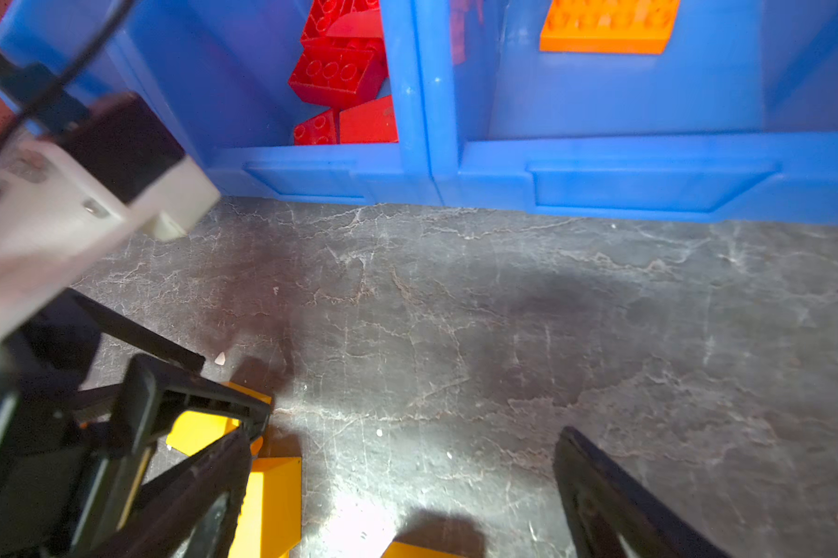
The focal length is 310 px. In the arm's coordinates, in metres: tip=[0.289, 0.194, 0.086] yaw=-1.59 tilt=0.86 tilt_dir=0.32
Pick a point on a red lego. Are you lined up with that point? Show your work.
Red lego: at (368, 124)
Spot straight below the gripper: (447, 423)
Offset right in the picture ≈ -0.029 m
Offset up in the picture ≈ 0.152 m
Picture right, in the arm's axes = (cos(yaw), sin(yaw)) = (cos(-1.59), sin(-1.59)) = (-0.019, -1.000)
Picture up, in the arm's axes = (-sin(yaw), cos(yaw)) = (1.000, -0.019)
Move = offset right × picture right + offset up × picture up = -0.029 × (-0.019, -1.000) + 0.152 × (1.000, -0.019) = (0.153, 0.026) m
Target = tip + move = (0.289, 0.194) + (0.153, 0.026) = (0.442, 0.220) m
Length of the move = √(0.153² + 0.026²) = 0.155 m
Lined up (within 0.02 m)? 0.155 ≥ 0.02, so no
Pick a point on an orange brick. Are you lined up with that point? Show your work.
Orange brick: at (588, 26)
Spot straight below the gripper: (447, 423)
Offset right in the picture ≈ 0.095 m
Offset up in the picture ≈ 0.194 m
Picture right, in the arm's axes = (cos(yaw), sin(yaw)) = (cos(-1.59), sin(-1.59)) = (-0.019, -1.000)
Picture up, in the arm's axes = (-sin(yaw), cos(yaw)) = (1.000, -0.019)
Move = offset right × picture right + offset up × picture up = 0.095 × (-0.019, -1.000) + 0.194 × (1.000, -0.019) = (0.192, -0.099) m
Target = tip + move = (0.289, 0.194) + (0.192, -0.099) = (0.481, 0.095) m
Length of the move = √(0.192² + (-0.099)²) = 0.216 m
Lined up (within 0.02 m)? 0.216 ≥ 0.02, so no
